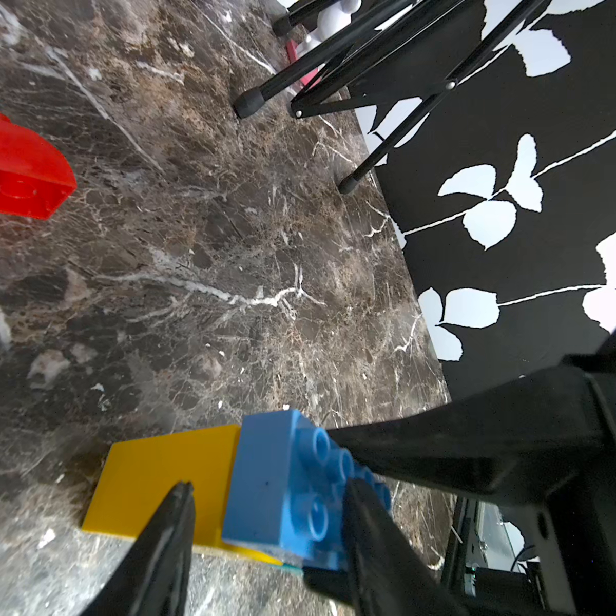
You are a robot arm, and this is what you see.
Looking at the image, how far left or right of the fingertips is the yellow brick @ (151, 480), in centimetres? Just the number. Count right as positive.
-3.9
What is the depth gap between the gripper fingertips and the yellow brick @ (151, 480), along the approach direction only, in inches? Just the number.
0.8
